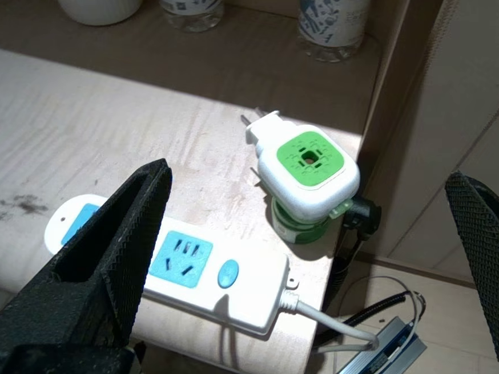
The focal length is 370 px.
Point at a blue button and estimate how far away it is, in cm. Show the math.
Pixel: (230, 268)
Endpoints: (221, 287), (234, 260)
Span in pixels = √((234 - 221)² + (287 - 260)²) = 30 px
True span ≈ 2.0 cm
Depth = focal length × true span / span in pixels = 370 × 2.0 / 30 = 24.7 cm
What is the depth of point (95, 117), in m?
0.37
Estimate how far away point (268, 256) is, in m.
0.26
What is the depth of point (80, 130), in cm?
36.1
